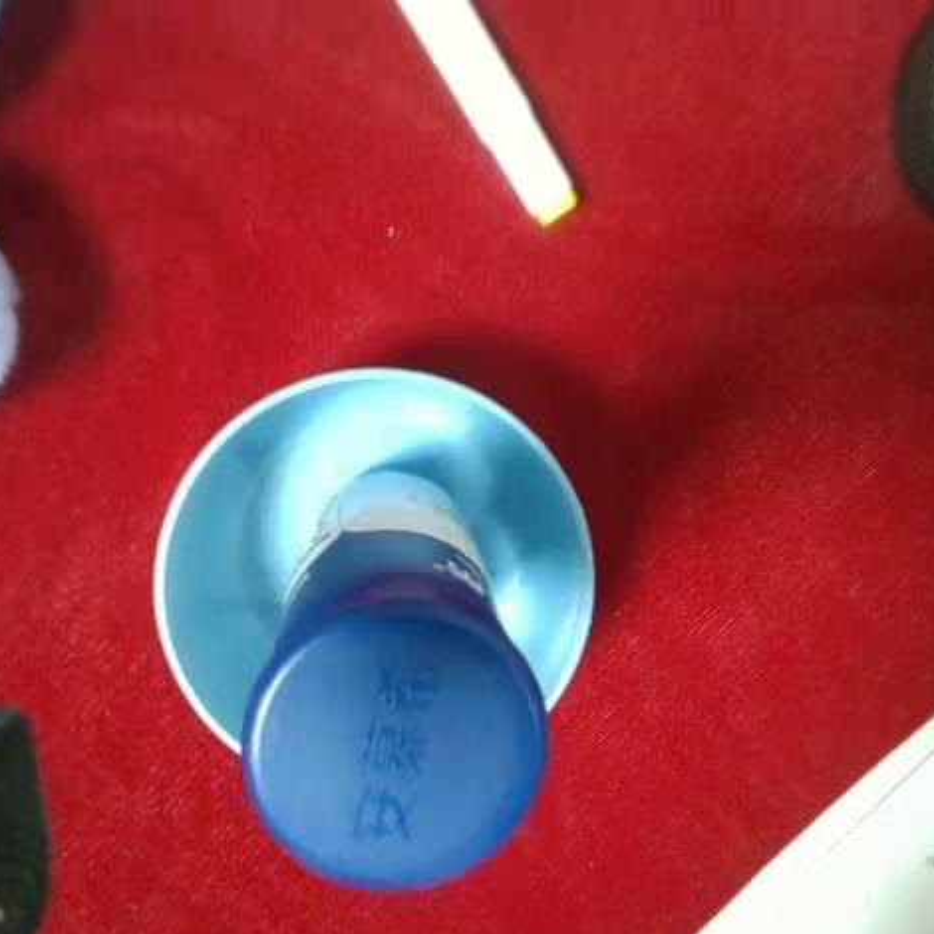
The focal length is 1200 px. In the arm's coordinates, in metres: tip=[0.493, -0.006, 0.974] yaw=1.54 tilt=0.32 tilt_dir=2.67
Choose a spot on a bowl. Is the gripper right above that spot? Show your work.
Bowl: pixel (229, 577)
Where the gripper would land: (457, 601)
Error right in the picture ≈ -0.051 m
Error up in the picture ≈ -0.025 m
Picture right, in the arm's axes = (cos(yaw), sin(yaw)) = (cos(1.54), sin(1.54)) = (0.031, 1.000)
Picture up, in the arm's axes = (-sin(yaw), cos(yaw)) = (-1.000, 0.031)
Move = error right * picture right + error up * picture up = -0.051 * (0.031, 1.000) + (-0.025) * (-1.000, 0.031) = (0.023, -0.052) m
New position = tip + move = (0.493, -0.006) + (0.023, -0.052) = (0.516, -0.058) m
Distance to move = sqrt(0.023^2 + (-0.052)^2) = 0.057 m
Lined up (within 0.02 m)? 0.057 >= 0.02, so no
